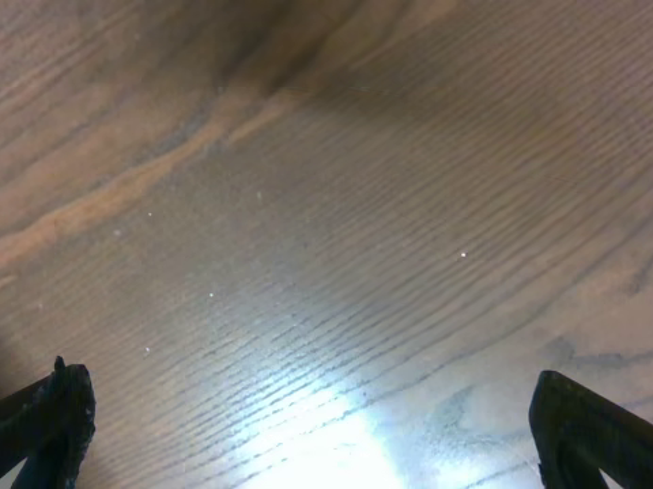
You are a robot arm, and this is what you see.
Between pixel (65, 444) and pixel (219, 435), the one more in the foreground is pixel (65, 444).
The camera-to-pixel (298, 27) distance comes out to nine inches.
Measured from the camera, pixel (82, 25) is nine inches away.
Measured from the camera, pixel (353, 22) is nine inches away.
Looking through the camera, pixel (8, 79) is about nine inches away.
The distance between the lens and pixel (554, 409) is four inches.
